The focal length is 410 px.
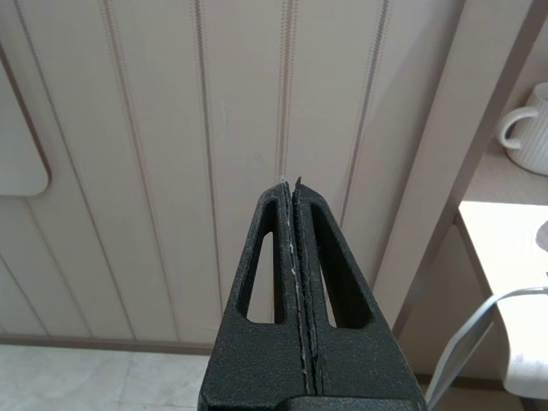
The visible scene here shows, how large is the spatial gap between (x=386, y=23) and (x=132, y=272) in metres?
0.631

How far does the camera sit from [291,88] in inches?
22.37

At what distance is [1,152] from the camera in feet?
2.036

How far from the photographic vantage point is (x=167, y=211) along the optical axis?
0.711 m

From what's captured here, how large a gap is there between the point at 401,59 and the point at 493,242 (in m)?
0.254

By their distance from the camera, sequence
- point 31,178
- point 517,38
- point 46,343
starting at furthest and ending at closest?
point 46,343 > point 31,178 > point 517,38

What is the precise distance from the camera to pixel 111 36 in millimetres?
524

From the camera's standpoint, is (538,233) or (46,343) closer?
(538,233)

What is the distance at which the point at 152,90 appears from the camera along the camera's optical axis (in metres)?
0.570

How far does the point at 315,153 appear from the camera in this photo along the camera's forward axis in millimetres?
636

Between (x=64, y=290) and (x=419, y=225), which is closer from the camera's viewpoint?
(x=419, y=225)

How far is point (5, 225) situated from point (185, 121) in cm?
42.3

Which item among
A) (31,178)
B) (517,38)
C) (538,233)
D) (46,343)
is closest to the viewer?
(517,38)

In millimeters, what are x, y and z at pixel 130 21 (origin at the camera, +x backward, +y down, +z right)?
(-513, -232, -182)

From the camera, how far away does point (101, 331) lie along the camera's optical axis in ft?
3.106

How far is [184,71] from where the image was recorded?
0.553m

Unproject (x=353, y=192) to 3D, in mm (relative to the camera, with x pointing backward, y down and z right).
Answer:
(-682, -22, 129)

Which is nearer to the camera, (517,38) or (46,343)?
(517,38)

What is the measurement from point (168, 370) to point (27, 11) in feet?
2.555

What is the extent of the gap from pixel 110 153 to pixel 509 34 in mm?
538

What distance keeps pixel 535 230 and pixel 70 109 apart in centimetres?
62.8

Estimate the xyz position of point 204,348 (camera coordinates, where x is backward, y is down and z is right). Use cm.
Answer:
(-99.2, 34.9, -16.9)

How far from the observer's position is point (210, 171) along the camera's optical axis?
2.157 feet
